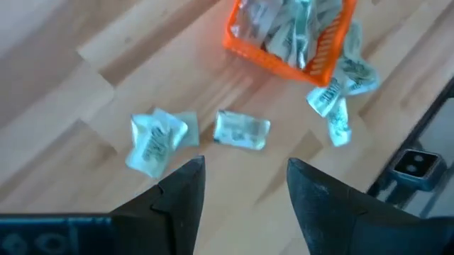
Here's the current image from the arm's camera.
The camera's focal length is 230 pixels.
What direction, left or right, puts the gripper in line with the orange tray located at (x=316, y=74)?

right

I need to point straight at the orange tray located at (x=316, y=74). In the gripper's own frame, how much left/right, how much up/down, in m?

0.078 to the right, 0.028 up

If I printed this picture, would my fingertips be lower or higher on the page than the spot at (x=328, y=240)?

higher

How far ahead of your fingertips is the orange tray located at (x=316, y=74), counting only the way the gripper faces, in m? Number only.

0.142

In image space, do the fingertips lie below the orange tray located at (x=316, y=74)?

yes

